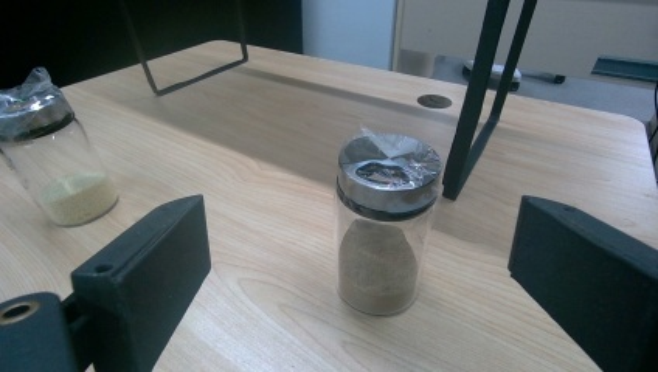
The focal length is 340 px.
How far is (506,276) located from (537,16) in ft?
4.519

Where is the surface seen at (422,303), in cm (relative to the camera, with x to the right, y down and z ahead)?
(7.5, 9.3, 26.8)

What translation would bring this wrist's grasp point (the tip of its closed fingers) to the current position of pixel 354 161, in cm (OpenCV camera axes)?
(0.7, -2.2, 9.8)

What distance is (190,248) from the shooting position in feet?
0.270

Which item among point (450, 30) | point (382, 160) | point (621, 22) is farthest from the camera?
point (450, 30)

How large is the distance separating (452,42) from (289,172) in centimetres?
142.3

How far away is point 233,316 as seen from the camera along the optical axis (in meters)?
0.260

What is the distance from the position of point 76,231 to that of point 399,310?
1.062 feet

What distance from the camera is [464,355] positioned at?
0.233 m

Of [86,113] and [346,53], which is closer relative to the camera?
[86,113]

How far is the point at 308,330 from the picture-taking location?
24.9 cm

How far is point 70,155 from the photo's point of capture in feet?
1.053

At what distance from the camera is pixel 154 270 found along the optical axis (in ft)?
0.223

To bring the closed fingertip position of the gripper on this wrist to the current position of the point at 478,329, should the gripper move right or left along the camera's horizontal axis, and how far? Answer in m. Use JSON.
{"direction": "right", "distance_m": 0.102}

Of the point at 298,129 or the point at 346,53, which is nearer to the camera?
the point at 298,129

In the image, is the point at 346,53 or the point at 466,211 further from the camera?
the point at 346,53

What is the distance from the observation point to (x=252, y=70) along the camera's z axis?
0.725m

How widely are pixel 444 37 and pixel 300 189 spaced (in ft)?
4.780

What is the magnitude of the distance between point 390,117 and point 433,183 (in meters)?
0.350

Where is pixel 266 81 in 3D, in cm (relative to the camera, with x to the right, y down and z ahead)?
(-12.4, -20.9, 67.1)

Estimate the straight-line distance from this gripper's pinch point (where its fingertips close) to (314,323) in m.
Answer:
0.172

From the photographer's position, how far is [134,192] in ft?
1.248

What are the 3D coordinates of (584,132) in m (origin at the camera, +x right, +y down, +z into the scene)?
(0.368, -0.078, 0.482)

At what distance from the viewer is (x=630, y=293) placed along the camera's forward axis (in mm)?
62

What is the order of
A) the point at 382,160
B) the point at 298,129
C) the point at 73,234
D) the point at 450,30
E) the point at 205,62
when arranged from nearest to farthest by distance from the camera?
the point at 382,160
the point at 73,234
the point at 298,129
the point at 205,62
the point at 450,30

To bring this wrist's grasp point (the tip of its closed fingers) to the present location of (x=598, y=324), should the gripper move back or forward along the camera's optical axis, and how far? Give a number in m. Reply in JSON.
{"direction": "back", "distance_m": 0.044}

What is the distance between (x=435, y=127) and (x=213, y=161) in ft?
1.040
